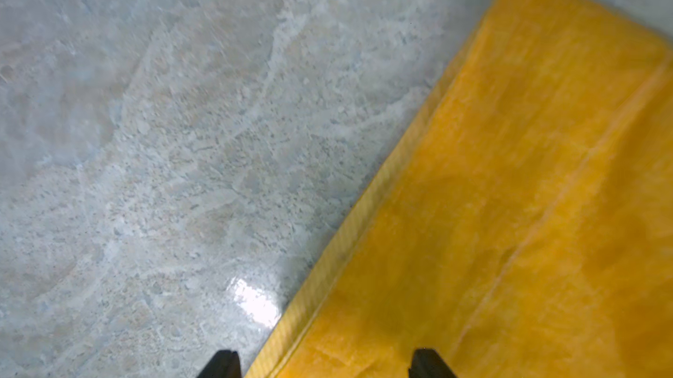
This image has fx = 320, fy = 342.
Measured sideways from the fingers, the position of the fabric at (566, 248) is 77 mm right.
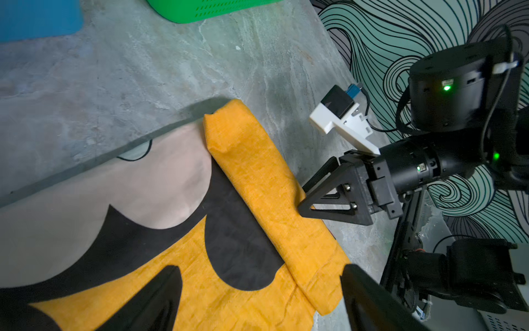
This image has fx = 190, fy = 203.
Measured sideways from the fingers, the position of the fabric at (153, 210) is 106 mm left.
